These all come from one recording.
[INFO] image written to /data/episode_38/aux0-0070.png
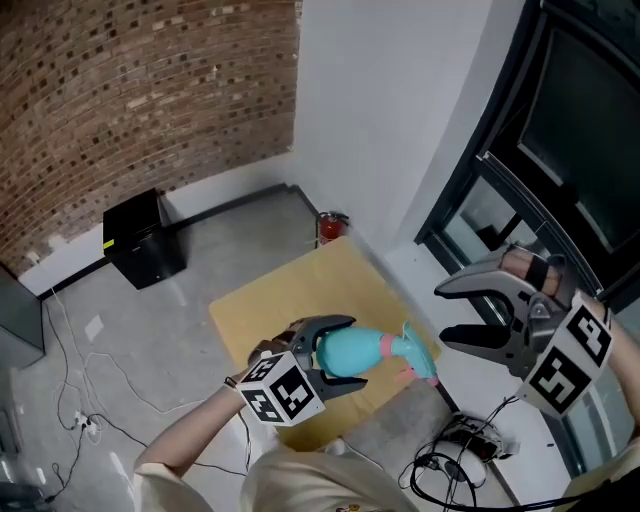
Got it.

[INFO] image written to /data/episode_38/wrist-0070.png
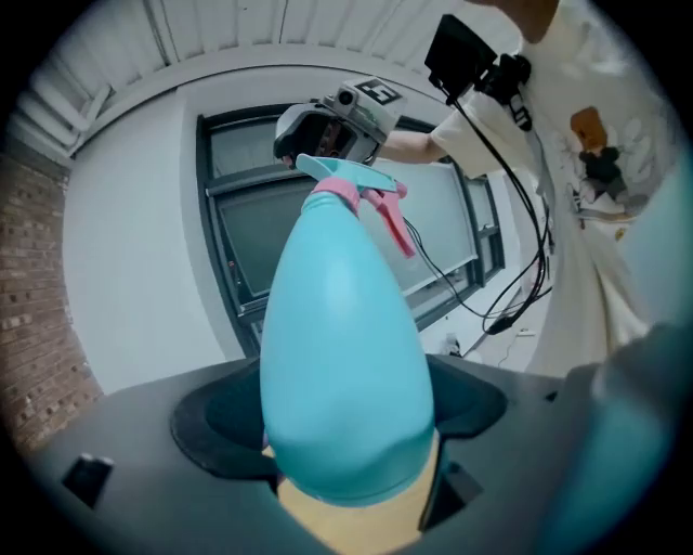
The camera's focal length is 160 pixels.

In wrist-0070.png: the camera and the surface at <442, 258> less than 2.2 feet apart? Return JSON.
{"answer": false}

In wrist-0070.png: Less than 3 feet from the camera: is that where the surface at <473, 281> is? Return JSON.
{"answer": false}

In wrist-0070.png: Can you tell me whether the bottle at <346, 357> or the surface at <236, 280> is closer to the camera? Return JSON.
{"answer": "bottle at <346, 357>"}

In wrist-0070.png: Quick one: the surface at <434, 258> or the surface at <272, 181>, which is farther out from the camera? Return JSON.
{"answer": "surface at <434, 258>"}

